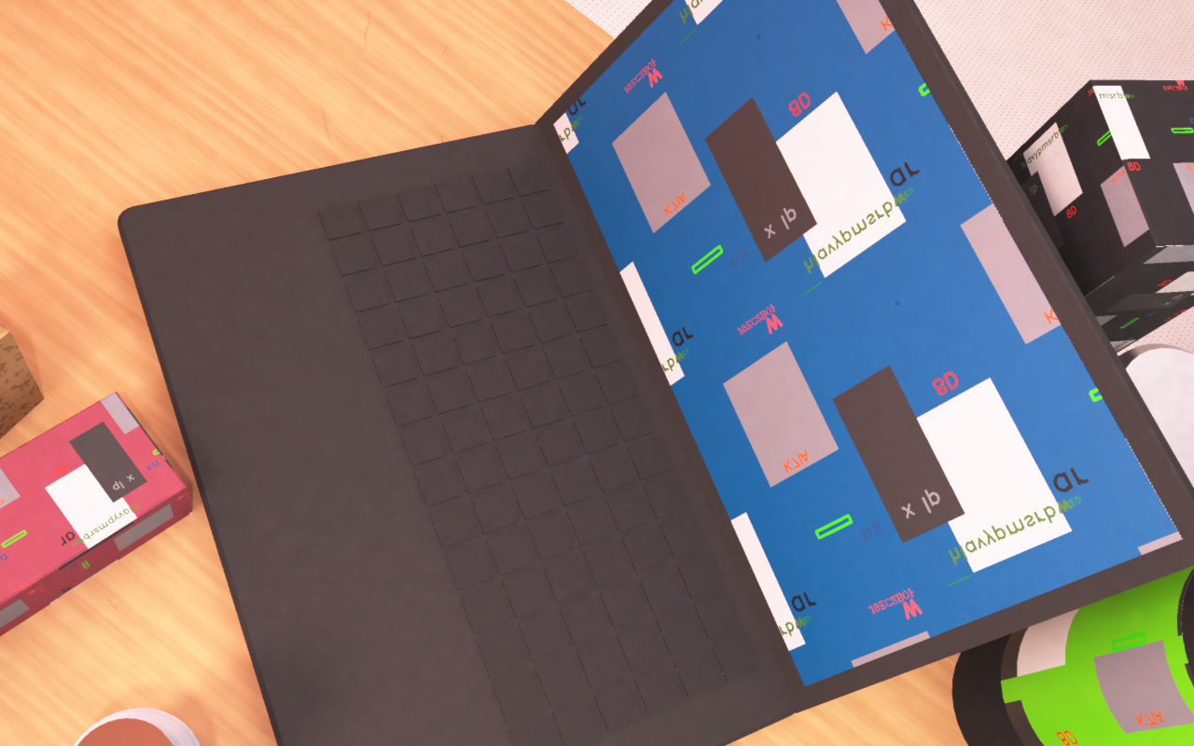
depth at the laptop at (x=652, y=398) (m):
0.530
sensor-to-spot at (x=546, y=559) distance (m):
0.487
depth of the spot at (x=923, y=7) (m):
1.998
distance the spot at (x=902, y=438) to the laptop at (x=652, y=398) (m):
0.128
dist the spot at (x=546, y=559) to the spot at (x=553, y=507) (m):
0.023
the spot at (x=276, y=448) depth estimate (m):
0.476
the spot at (x=902, y=438) range from camera (m):
0.443
camera range to the spot at (x=180, y=361) (m):
0.480
